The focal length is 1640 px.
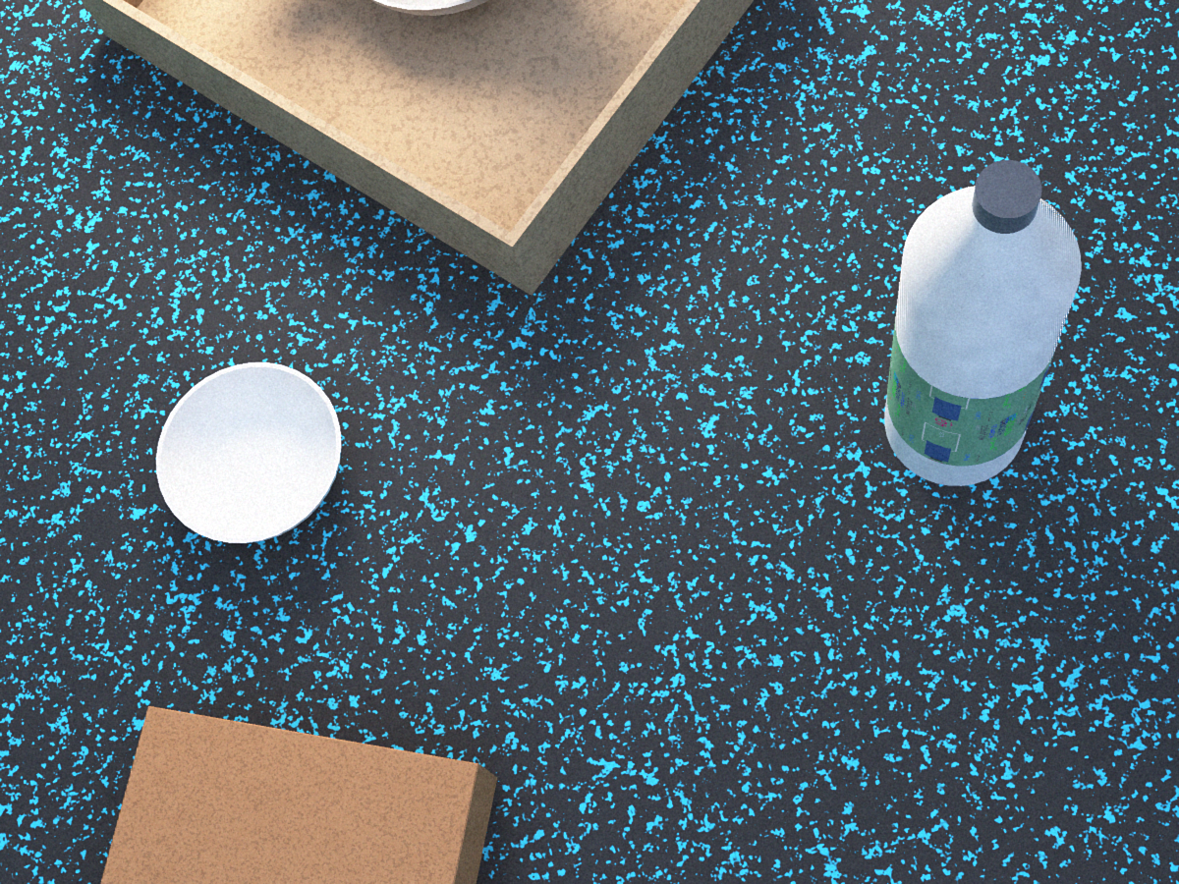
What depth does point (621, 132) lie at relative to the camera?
1090 mm

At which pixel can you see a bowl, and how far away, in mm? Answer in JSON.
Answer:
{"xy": [249, 453], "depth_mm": 1095}

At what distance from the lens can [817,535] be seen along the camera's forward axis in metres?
1.030

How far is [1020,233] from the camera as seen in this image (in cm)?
76.4

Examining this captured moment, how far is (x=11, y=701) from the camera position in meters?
1.063

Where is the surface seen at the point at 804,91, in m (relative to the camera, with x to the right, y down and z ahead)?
(0.149, -0.243, 1.135)

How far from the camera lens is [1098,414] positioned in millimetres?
1032

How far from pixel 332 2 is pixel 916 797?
69.8 centimetres

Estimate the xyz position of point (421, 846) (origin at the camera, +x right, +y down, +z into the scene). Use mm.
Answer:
(-96, 231, 938)

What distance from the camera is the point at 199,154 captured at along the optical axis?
1.182m

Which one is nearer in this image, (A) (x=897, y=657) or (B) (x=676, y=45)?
(A) (x=897, y=657)

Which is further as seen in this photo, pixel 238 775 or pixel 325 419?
pixel 325 419

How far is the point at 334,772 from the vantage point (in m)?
0.958

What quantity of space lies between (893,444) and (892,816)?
229mm

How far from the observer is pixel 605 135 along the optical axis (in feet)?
3.513

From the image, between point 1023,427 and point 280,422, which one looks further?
point 280,422

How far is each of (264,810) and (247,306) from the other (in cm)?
36.1

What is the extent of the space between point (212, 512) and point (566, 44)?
41.3 cm
